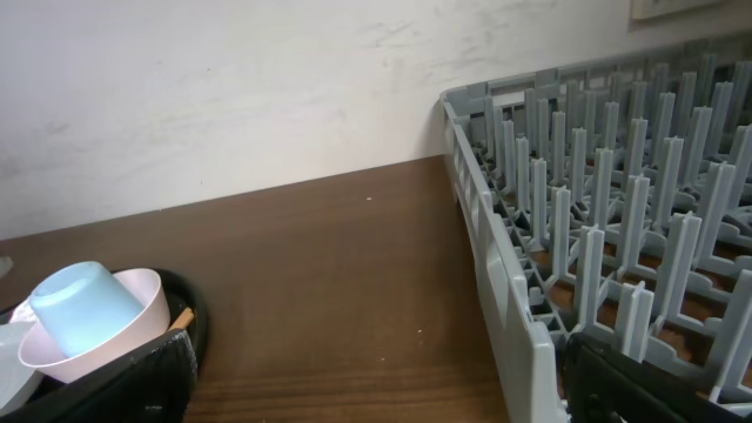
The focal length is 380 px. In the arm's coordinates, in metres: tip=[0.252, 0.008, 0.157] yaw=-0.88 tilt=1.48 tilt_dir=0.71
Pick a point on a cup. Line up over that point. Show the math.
Cup: pixel (85, 306)
Where the gripper would land: below the picture
Gap right in the picture ≈ -0.275 m
Gap up in the picture ≈ 0.176 m
Picture right, in the arm's axes = (cos(yaw), sin(yaw)) = (cos(-0.88), sin(-0.88)) = (0.637, -0.771)
Picture up, in the arm's axes = (-sin(yaw), cos(yaw)) = (0.771, 0.637)
Move = gap right · picture right + gap up · picture up = -0.275 · (0.637, -0.771) + 0.176 · (0.771, 0.637) = (-0.039, 0.324) m
Target = tip + move = (0.252, 0.008) + (-0.039, 0.324) = (0.213, 0.332) m
Distance to move = √((-0.039)² + 0.324²) = 0.326 m
Lined up already (within 0.02 m)? 0.326 ≥ 0.02, so no
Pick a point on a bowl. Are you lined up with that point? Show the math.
Bowl: pixel (42, 357)
Where the gripper would land: below the picture
Gap right in the picture ≈ -0.319 m
Gap up in the picture ≈ 0.154 m
Picture right, in the arm's axes = (cos(yaw), sin(yaw)) = (cos(-0.88), sin(-0.88)) = (0.637, -0.771)
Picture up, in the arm's axes = (-sin(yaw), cos(yaw)) = (0.771, 0.637)
Move = gap right · picture right + gap up · picture up = -0.319 · (0.637, -0.771) + 0.154 · (0.771, 0.637) = (-0.084, 0.344) m
Target = tip + move = (0.252, 0.008) + (-0.084, 0.344) = (0.168, 0.352) m
Distance to move = √((-0.084)² + 0.344²) = 0.354 m
Lined up (within 0.02 m)? 0.354 ≥ 0.02, so no
